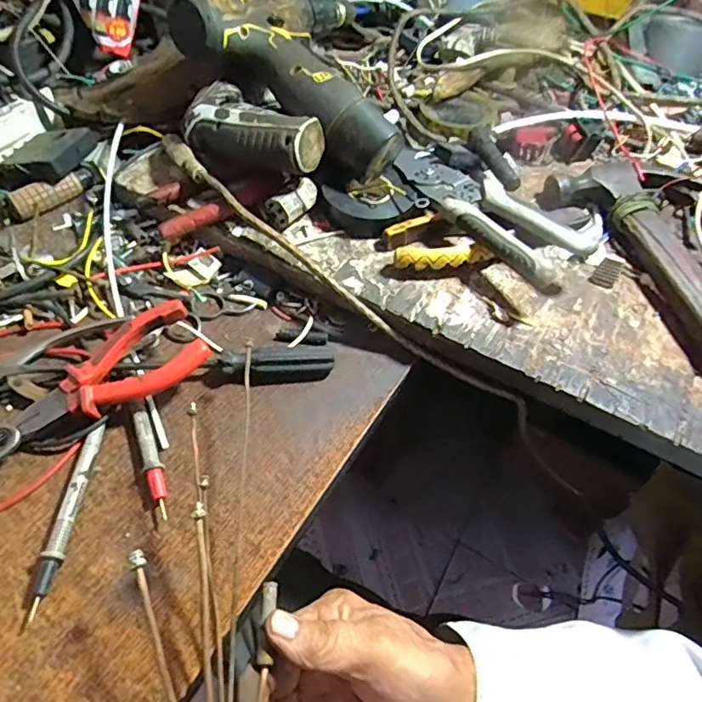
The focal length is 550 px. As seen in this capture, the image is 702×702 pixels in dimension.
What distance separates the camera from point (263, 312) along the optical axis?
0.411 meters

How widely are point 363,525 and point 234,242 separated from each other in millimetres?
856

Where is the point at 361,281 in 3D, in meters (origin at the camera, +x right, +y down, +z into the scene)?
(0.008, -0.050, 0.396)

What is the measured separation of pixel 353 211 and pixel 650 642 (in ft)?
1.201

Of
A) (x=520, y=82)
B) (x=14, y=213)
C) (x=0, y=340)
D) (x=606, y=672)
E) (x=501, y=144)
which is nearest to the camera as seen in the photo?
(x=606, y=672)

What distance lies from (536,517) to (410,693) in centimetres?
98.0

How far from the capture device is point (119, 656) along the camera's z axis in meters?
0.278

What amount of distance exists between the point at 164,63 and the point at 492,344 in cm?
39.1

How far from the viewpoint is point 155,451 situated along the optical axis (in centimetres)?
33.4

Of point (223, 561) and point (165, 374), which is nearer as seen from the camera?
point (223, 561)

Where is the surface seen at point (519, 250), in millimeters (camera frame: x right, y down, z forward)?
(113, -68, 366)

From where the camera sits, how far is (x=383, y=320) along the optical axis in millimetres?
390

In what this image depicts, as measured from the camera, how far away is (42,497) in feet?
1.051

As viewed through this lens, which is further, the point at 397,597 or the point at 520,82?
the point at 397,597

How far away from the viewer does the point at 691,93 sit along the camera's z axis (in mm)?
605

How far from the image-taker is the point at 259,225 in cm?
40.1

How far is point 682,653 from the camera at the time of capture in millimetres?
365

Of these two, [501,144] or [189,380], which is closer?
[189,380]

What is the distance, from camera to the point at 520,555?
1146 millimetres

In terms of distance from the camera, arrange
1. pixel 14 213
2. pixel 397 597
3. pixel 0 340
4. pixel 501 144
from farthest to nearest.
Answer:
pixel 397 597 → pixel 501 144 → pixel 14 213 → pixel 0 340

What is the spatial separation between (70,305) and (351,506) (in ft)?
2.814

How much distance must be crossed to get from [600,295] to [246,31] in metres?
0.332

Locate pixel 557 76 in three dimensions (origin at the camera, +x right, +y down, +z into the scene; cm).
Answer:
(21.7, -28.8, 57.1)
